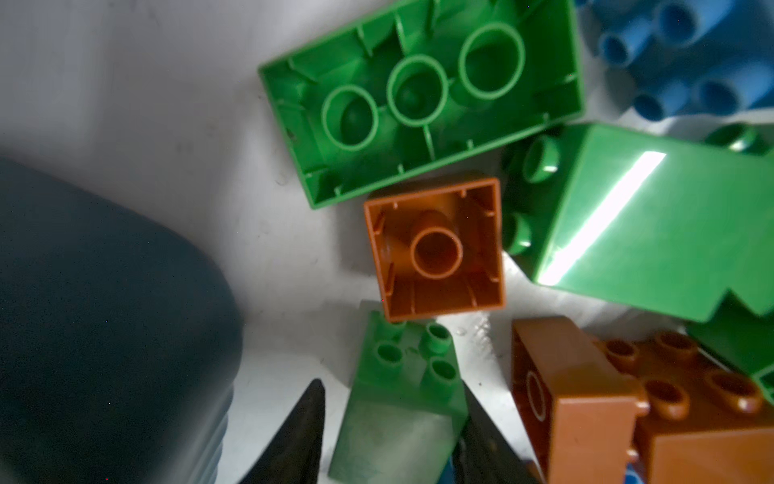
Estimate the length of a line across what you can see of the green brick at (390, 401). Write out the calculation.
Real size ≈ 3.0 cm
Opposite edges: (351, 391), (464, 421)
Size in the image = √((464 − 351)² + (421 − 391)²) = 117 px
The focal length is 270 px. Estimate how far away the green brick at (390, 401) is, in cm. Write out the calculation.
Depth = focal length × real size / size in the image = 270 × 3.0 / 117 = 6.9 cm
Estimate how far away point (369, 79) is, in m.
0.074
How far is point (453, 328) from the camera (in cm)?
9.9
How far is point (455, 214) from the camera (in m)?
0.082
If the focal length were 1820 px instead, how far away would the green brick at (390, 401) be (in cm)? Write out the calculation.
Depth = focal length × real size / size in the image = 1820 × 3.0 / 117 = 46.7 cm
